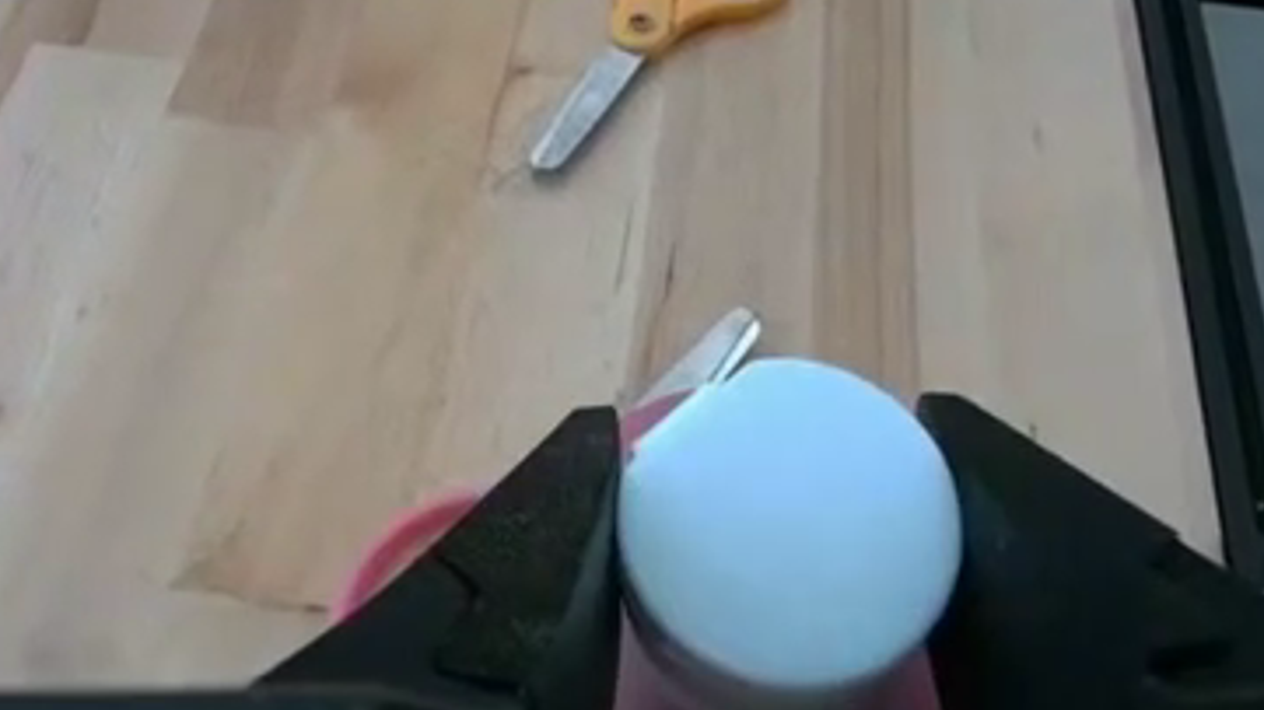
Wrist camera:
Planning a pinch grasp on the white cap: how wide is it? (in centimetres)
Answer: 2.8 cm
